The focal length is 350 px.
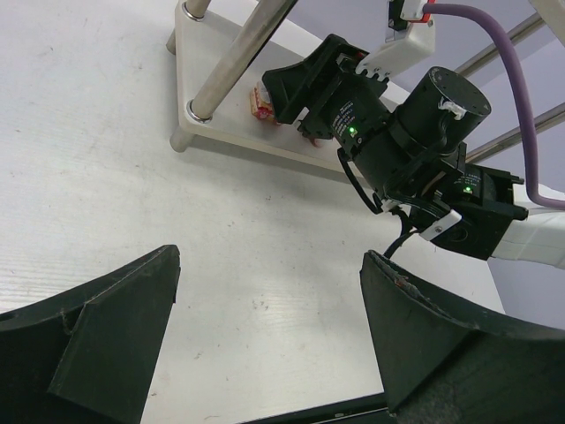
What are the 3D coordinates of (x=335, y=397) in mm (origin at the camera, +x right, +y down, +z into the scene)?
(66, 221, 420)

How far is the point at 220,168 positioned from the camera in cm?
45.3

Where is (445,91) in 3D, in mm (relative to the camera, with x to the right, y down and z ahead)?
(120, -90, 250)

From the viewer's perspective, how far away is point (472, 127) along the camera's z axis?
0.26 meters

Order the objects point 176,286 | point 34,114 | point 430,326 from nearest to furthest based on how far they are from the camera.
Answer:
point 430,326 < point 176,286 < point 34,114

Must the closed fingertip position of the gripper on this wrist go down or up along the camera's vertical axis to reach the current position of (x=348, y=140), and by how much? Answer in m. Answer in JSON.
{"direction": "up", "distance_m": 0.088}

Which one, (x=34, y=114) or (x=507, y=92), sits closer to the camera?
(x=34, y=114)

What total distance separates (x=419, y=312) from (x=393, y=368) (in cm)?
3.1

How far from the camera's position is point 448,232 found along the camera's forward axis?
30.1 cm

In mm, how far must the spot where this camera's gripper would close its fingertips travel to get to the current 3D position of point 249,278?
272

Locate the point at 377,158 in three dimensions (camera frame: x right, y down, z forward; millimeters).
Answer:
(85, -51, 306)

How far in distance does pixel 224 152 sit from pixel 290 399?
31.4cm

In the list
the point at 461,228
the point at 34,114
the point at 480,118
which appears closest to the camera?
the point at 480,118

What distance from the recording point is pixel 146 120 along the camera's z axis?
414 millimetres

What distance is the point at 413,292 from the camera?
9.5 centimetres

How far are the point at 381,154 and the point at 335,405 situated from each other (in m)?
0.30

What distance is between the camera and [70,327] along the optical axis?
7.3 centimetres

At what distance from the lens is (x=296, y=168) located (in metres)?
0.54

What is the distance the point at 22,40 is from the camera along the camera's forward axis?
0.36 m

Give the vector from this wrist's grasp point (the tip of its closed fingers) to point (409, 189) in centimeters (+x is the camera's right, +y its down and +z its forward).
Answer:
(11.5, -4.0, 14.8)

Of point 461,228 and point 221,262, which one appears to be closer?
point 461,228

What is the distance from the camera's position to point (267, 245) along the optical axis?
1.471 ft

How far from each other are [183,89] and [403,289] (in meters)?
0.35

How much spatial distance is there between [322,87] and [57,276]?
0.978ft

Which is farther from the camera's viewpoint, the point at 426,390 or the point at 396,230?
the point at 396,230

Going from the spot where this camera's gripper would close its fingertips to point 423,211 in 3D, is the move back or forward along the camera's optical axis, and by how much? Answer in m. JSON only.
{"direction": "forward", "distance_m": 0.150}

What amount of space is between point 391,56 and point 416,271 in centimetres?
42.6
